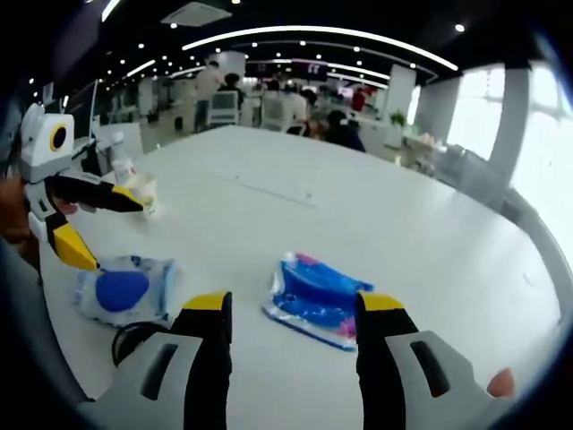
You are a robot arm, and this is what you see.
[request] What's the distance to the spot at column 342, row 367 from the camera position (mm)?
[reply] 157 millimeters
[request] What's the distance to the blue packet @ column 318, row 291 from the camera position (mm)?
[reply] 218 millimeters
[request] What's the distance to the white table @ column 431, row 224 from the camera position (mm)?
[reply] 420 millimeters
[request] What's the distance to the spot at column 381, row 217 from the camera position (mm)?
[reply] 420 millimeters
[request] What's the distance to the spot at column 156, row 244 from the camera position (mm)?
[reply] 271 millimeters
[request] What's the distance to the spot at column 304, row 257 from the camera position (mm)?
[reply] 268 millimeters
